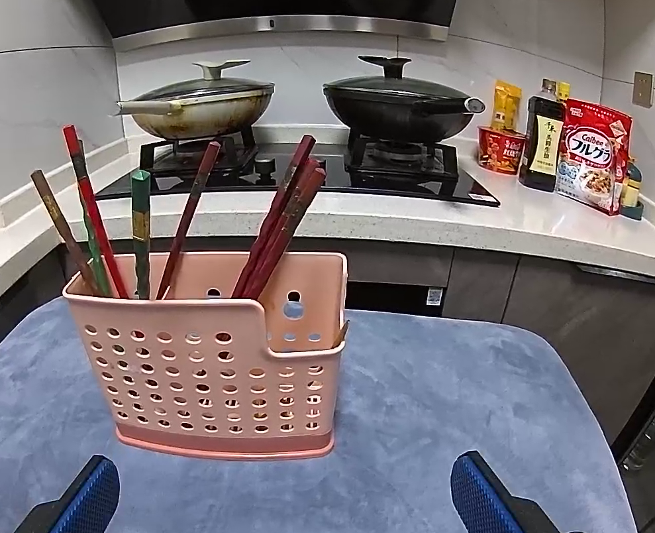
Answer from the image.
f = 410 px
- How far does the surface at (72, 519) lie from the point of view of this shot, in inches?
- 2.7 in
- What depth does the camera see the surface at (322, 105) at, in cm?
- 108.3 cm
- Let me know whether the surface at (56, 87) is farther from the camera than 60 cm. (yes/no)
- yes
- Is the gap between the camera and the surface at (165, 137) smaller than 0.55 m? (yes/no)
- no
